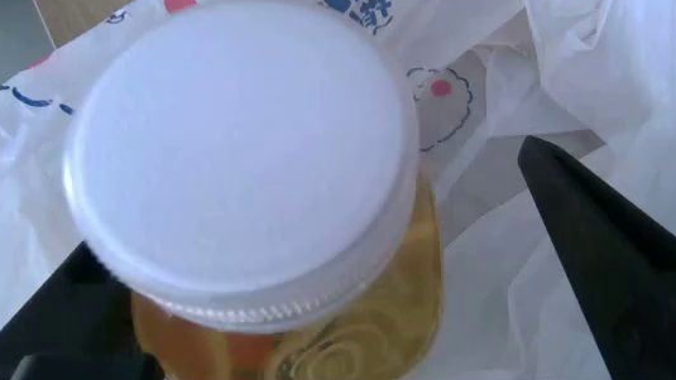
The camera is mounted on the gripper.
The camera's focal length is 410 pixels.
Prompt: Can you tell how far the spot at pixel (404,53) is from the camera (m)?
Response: Around 0.205 m

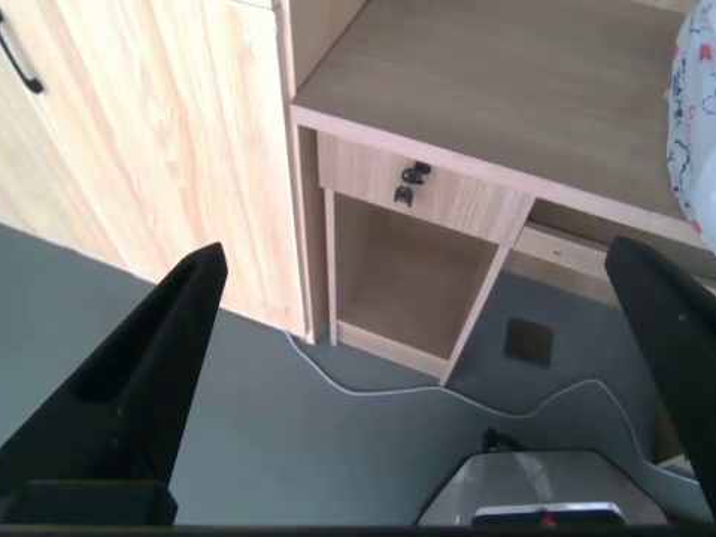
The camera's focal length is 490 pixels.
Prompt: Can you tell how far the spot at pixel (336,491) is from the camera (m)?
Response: Around 1.040 m

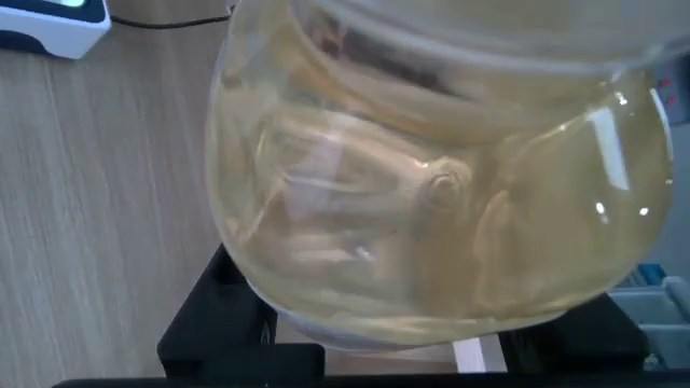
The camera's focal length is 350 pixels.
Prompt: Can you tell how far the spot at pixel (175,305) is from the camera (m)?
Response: Around 0.371 m

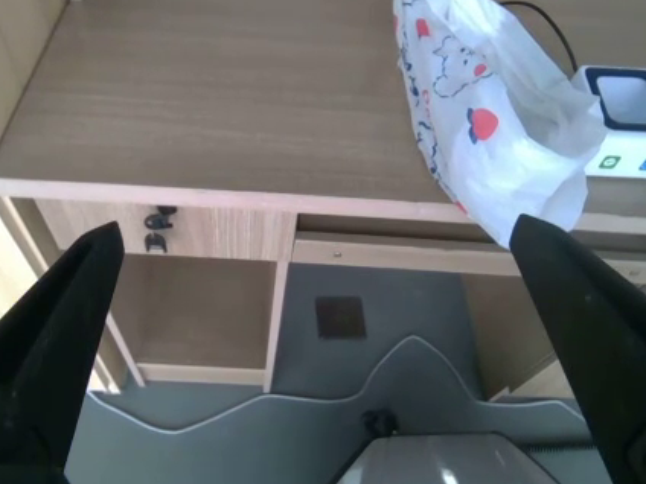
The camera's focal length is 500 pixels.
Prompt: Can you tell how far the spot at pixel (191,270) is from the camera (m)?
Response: Around 1.128 m

